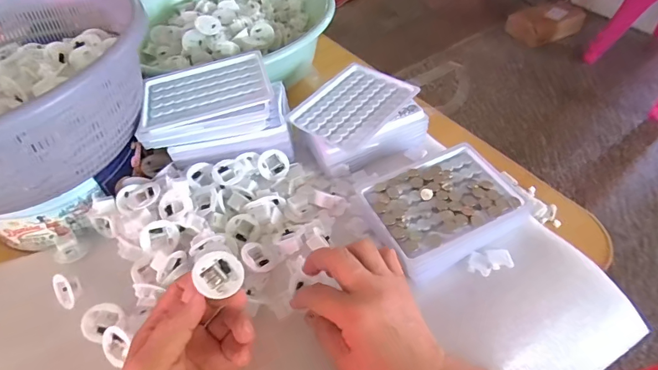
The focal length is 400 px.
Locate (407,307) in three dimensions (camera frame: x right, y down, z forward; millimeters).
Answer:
(59, 92, 303)

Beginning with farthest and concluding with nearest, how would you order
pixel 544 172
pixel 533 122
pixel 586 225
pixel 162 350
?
pixel 533 122, pixel 544 172, pixel 586 225, pixel 162 350

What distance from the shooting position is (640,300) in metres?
1.109

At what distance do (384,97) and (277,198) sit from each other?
172 millimetres

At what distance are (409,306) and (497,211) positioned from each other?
122 mm

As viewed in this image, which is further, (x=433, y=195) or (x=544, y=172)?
(x=544, y=172)

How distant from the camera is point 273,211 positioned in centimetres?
40.3

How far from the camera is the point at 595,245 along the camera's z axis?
1.276 ft

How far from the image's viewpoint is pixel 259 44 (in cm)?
52.2

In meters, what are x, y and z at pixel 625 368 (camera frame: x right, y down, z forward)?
(0.708, 0.438, 0.962)

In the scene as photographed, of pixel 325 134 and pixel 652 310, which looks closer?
pixel 325 134

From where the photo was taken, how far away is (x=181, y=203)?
15.06 inches

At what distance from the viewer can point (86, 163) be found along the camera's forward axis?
0.355 m

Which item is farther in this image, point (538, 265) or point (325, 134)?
point (325, 134)

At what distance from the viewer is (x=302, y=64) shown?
545 millimetres

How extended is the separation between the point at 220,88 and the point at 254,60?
5.6 cm

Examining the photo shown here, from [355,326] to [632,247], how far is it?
1270mm

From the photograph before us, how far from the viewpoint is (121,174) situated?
43.2cm

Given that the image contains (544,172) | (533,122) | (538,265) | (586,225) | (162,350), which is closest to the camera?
(162,350)

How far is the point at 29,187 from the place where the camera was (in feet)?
1.086

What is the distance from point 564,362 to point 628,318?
0.072 meters

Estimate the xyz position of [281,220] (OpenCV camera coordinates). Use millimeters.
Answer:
(-49, 36, 411)

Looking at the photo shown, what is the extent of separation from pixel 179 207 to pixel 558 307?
345 mm
